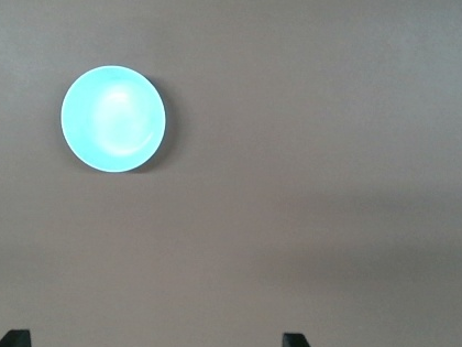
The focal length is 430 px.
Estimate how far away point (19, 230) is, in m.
0.555
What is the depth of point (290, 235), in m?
0.537
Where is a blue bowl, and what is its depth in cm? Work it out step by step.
Position in the image: (113, 118)
Opposite edges: (76, 81), (150, 155)
Size in the image = √((150 - 76)² + (155 - 81)²) = 105 px
Physical size ≈ 12.0 cm
Depth = focal length · physical size / size in the image = 430 · 12.0 / 105 = 49.1 cm
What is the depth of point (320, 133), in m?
0.516
